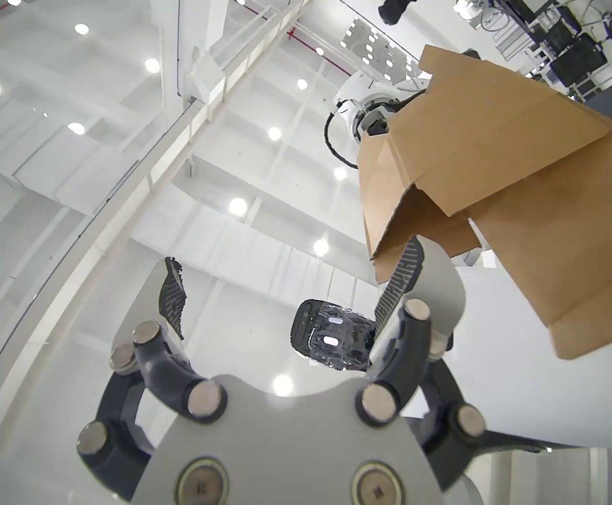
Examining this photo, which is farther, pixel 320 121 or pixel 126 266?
pixel 320 121

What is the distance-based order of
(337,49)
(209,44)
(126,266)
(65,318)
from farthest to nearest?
(337,49)
(126,266)
(209,44)
(65,318)

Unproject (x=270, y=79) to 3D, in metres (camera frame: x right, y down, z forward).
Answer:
(-0.765, -4.472, 6.015)

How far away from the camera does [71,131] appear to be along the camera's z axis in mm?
4438

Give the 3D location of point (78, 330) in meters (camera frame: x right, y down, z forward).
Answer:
(-4.362, 1.665, 4.357)

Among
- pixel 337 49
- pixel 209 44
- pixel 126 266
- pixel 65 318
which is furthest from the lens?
pixel 337 49

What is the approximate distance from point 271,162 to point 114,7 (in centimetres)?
523.8

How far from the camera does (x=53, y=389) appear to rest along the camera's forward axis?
3.840 meters

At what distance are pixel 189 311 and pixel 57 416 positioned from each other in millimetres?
2868

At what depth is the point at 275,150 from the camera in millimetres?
5537

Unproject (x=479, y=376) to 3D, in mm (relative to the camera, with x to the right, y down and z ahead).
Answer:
(228, 164, 275)

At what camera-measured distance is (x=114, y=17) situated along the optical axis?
482.2cm

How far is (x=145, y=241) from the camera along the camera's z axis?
4.872m

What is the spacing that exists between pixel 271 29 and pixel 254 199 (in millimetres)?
4549

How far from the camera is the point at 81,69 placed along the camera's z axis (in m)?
4.572

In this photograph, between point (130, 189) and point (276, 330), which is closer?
point (130, 189)

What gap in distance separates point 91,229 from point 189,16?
4.184m

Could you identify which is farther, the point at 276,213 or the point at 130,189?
the point at 276,213

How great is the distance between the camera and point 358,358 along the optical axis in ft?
1.710

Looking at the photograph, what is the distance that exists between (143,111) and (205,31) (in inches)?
89.66

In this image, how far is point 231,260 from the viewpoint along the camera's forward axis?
15.988ft

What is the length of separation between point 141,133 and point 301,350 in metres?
6.276

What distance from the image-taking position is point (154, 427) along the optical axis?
4436 mm
